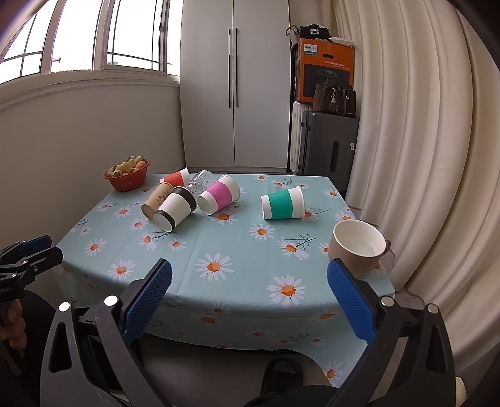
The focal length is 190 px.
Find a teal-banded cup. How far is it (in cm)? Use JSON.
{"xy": [285, 204], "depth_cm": 40.6}
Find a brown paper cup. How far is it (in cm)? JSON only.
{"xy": [150, 207], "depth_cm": 40.8}
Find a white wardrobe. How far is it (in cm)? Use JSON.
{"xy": [235, 45], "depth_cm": 121.3}
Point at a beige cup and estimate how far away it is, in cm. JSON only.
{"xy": [356, 242], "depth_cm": 31.8}
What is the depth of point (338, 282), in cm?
9.3
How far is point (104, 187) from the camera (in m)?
0.81
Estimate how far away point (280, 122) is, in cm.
157.2
